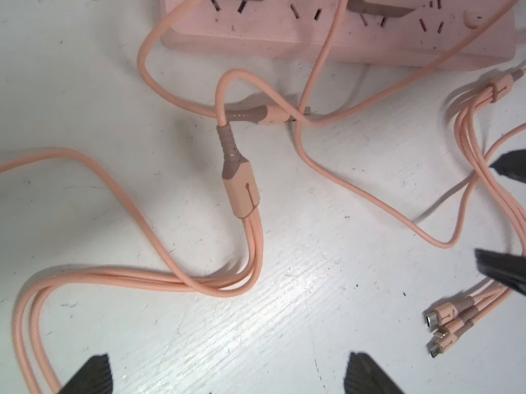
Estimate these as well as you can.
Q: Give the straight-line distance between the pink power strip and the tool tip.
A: 5.7 inches
